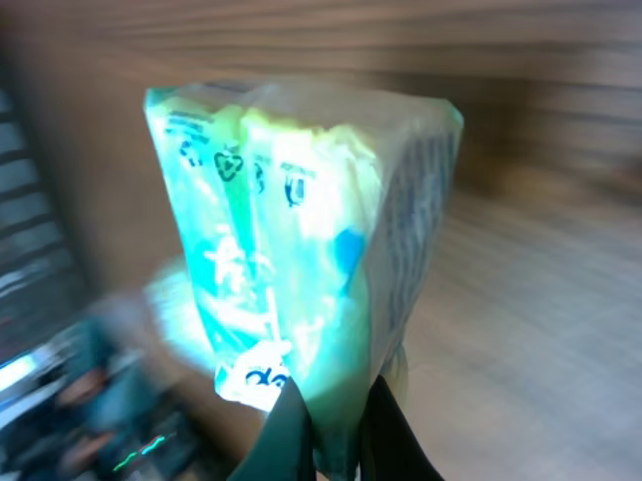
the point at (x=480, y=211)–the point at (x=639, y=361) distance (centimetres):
5.4
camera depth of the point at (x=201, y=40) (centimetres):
19.5
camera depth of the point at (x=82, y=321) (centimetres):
56.1
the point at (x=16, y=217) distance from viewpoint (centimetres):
44.8
